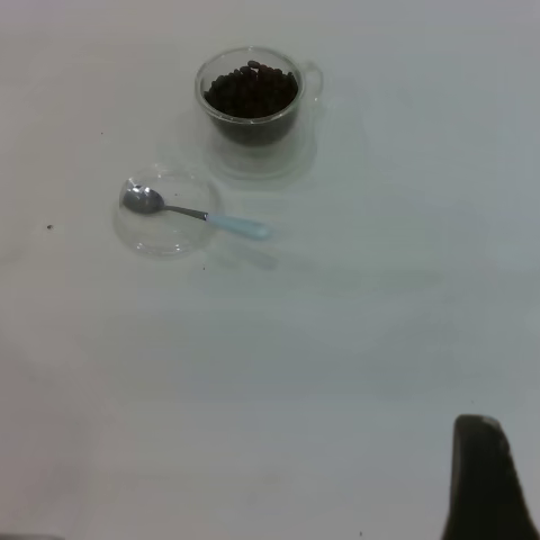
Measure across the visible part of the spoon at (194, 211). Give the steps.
Physical size ≈ 12.3 cm
Edges: (124, 196), (266, 228)
Size in pixels = √((266 − 124)² + (228 − 196)²) = 146 px
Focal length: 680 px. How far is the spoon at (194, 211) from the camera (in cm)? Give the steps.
Distance = focal length × physical size / size in pixels = 680 × 12.3 / 146 = 57.3 cm
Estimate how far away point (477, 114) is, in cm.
63.8
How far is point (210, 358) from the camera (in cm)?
50.1
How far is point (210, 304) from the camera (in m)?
0.53
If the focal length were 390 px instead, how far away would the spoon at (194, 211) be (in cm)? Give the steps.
Distance = focal length × physical size / size in pixels = 390 × 12.3 / 146 = 32.9 cm
